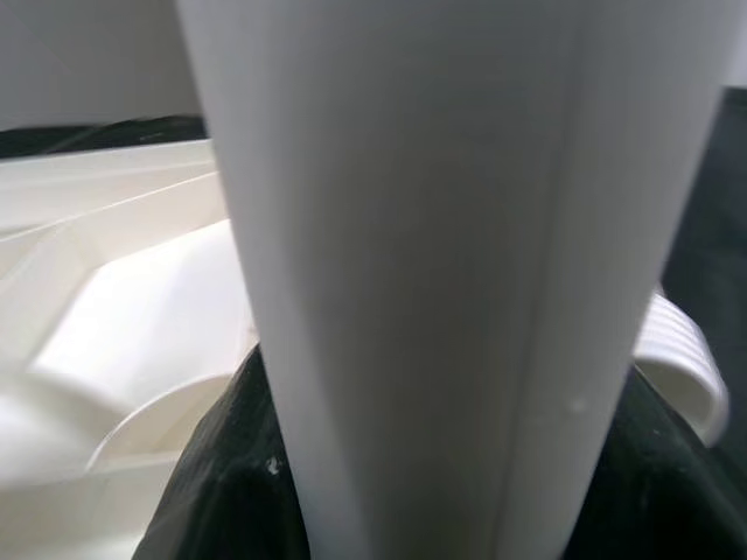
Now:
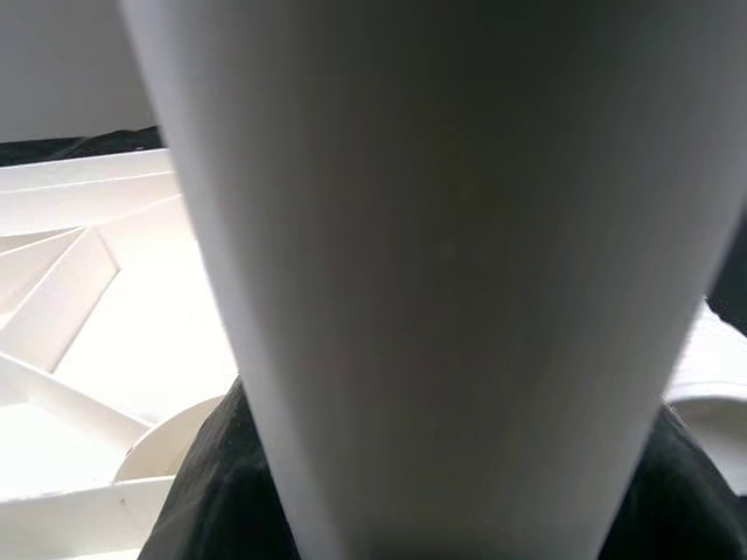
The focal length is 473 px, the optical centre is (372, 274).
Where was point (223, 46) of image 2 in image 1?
out of view
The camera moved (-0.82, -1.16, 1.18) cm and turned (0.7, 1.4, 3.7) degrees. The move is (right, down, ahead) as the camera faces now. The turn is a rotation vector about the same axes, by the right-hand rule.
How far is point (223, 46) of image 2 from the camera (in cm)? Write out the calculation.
Match in image 1: out of view, so can't triangulate
Estimated depth ≈ 4.4 cm
